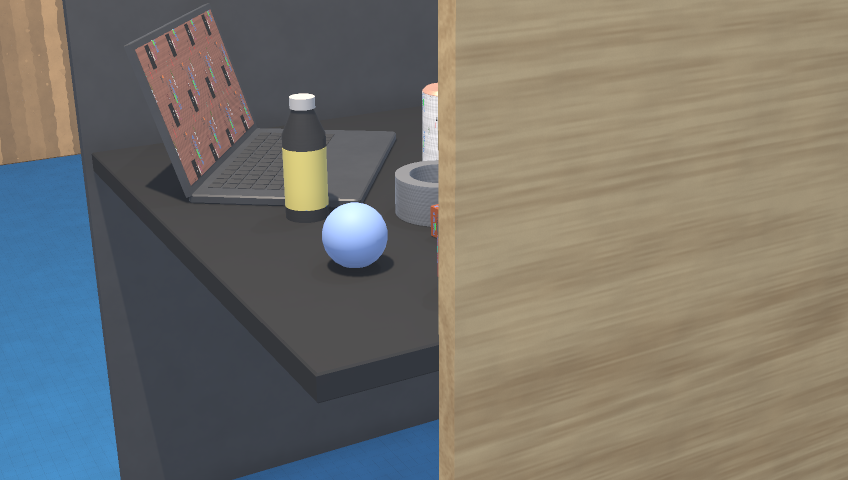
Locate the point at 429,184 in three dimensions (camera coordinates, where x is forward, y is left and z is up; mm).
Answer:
(1279, -6, 64)

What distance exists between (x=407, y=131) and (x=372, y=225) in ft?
1.866

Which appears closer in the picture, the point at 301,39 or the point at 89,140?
the point at 89,140

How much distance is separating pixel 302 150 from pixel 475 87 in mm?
655

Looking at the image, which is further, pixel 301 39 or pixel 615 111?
pixel 301 39

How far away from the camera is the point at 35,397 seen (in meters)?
2.160

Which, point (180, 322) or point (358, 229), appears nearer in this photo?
point (358, 229)

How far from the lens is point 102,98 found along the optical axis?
5.170ft

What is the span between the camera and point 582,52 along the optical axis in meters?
0.668

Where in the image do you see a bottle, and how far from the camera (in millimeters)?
[304, 162], 1275 millimeters

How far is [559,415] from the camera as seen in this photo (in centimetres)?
75.4

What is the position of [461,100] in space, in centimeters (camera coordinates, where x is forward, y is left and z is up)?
(63.6, -2.2, 8.0)

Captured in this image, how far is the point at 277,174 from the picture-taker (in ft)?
4.732

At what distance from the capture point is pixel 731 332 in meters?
0.815

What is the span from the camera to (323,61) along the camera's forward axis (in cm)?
172.8

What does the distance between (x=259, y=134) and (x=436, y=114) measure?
340 millimetres

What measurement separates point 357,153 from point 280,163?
112mm

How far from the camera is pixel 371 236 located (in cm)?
113.4
